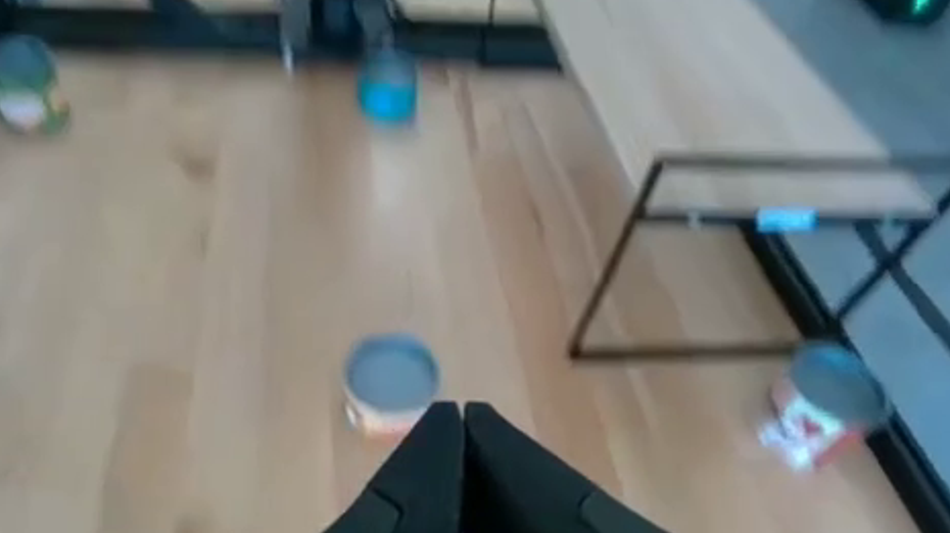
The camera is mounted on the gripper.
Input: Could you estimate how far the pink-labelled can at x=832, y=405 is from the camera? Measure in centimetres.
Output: 42.0 cm.
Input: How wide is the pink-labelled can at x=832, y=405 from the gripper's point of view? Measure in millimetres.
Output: 82 mm.
